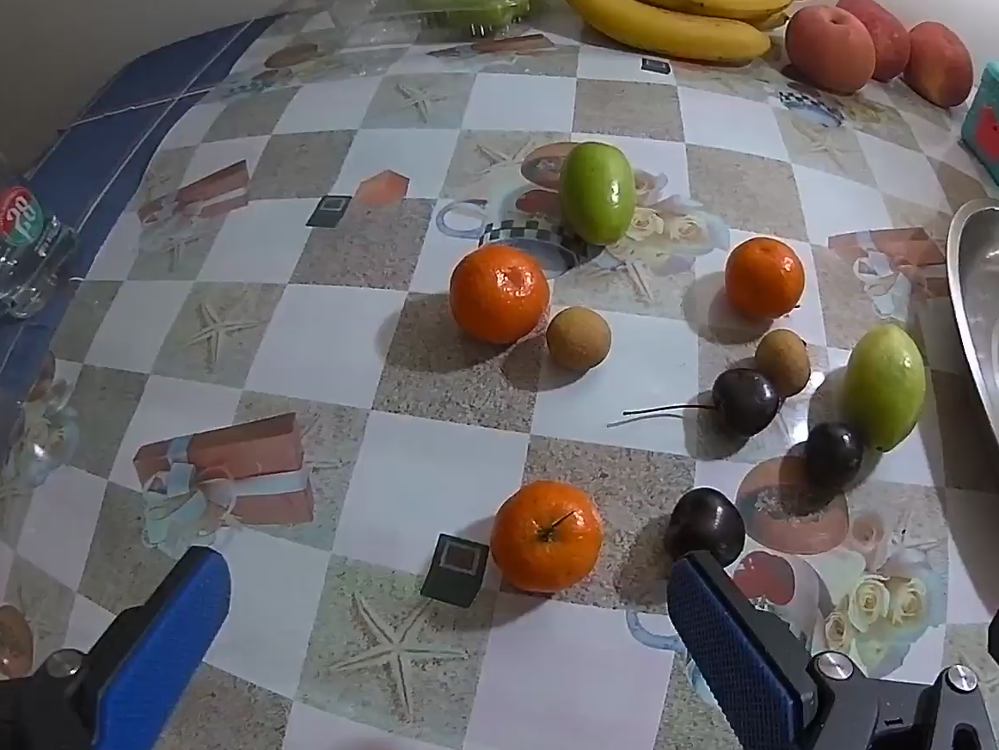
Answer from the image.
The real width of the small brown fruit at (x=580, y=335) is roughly 2.5 cm.
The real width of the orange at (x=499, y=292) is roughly 3.9 cm.
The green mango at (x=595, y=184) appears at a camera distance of 21.4 cm.
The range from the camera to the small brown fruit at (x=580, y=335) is 19.6 cm.
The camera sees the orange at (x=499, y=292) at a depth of 19.8 cm.
